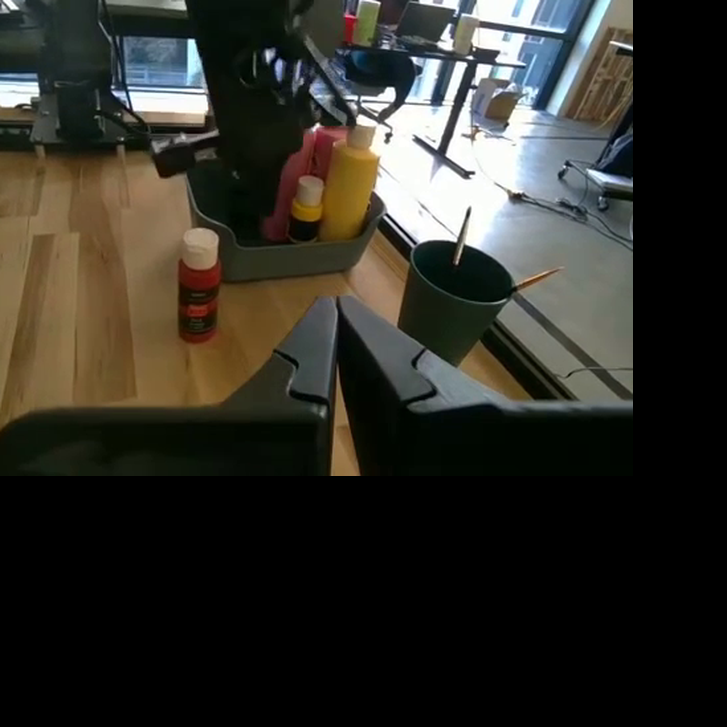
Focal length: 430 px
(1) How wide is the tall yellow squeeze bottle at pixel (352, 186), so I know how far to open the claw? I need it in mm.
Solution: Side to side, the width of the tall yellow squeeze bottle at pixel (352, 186) is about 49 mm.
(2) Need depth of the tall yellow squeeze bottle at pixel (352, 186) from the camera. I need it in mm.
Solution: From where the picture was taken, the tall yellow squeeze bottle at pixel (352, 186) is about 430 mm away.
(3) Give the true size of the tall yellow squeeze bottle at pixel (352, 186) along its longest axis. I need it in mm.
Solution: The longest measurement of the tall yellow squeeze bottle at pixel (352, 186) is around 120 mm.
